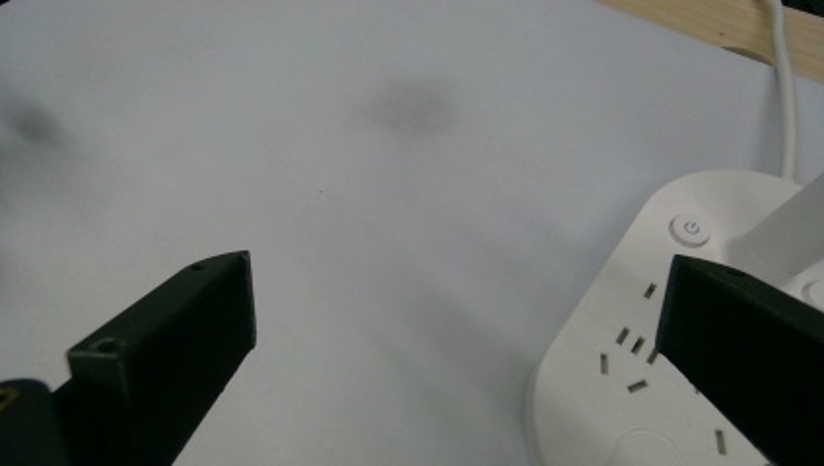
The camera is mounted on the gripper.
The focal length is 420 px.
To fit around the small round button at pixel <688, 228>, the fingers should spread 1.5 centimetres.
